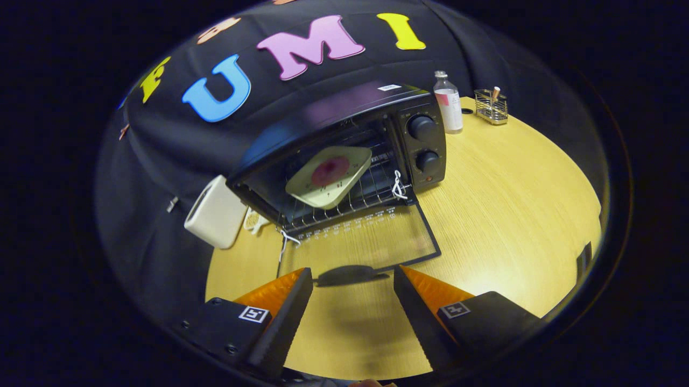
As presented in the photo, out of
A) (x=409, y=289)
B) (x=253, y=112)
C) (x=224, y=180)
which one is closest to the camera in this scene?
(x=409, y=289)

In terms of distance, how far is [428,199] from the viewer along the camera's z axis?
30.0 cm

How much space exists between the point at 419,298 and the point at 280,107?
0.763 meters

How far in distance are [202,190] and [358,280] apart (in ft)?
2.990

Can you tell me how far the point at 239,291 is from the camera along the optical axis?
0.328 m

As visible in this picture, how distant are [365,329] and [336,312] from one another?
58 mm

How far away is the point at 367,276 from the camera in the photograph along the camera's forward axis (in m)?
0.251

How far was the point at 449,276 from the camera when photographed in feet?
0.650

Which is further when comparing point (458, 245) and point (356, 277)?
point (356, 277)

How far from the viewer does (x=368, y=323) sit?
0.195 m

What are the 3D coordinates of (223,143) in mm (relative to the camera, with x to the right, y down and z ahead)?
(-566, -294, 599)

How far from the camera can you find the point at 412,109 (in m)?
0.173

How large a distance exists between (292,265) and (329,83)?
712 mm

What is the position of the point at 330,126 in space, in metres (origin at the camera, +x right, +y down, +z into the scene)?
(-0.022, -0.099, 0.187)

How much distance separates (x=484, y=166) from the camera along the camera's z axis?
281mm

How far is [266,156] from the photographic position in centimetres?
21.3

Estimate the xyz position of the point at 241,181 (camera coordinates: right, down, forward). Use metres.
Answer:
(-0.171, -0.034, 0.240)

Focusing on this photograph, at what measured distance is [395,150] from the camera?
22.3 centimetres

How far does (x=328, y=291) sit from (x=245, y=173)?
253 mm

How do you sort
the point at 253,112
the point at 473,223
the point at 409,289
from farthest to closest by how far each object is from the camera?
the point at 253,112 > the point at 473,223 > the point at 409,289

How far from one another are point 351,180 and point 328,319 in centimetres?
26.7

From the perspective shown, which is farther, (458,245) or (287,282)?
(458,245)
